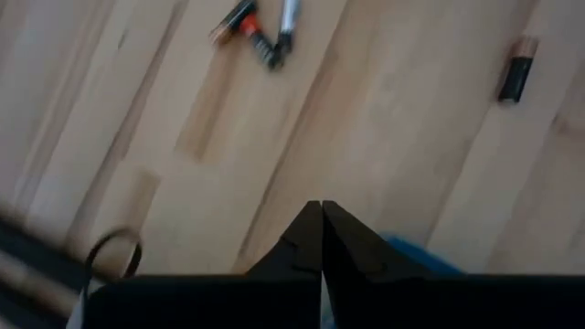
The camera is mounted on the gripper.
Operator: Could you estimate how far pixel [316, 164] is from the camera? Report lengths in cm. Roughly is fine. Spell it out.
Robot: Twenty-five centimetres
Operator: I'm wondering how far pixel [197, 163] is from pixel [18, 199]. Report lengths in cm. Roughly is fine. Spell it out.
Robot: Eighteen centimetres
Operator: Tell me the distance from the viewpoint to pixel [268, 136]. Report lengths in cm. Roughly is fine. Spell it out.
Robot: Twenty-six centimetres
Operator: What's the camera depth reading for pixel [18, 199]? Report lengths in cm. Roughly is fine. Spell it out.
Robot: Twenty-eight centimetres
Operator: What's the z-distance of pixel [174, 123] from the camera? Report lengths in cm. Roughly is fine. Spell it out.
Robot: Twenty-seven centimetres
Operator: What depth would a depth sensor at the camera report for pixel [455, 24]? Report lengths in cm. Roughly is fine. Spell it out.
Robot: Twenty-five centimetres
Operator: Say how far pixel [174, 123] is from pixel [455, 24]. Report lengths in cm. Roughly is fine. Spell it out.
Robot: Twenty-six centimetres
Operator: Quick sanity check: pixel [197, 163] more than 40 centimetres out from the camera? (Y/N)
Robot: N
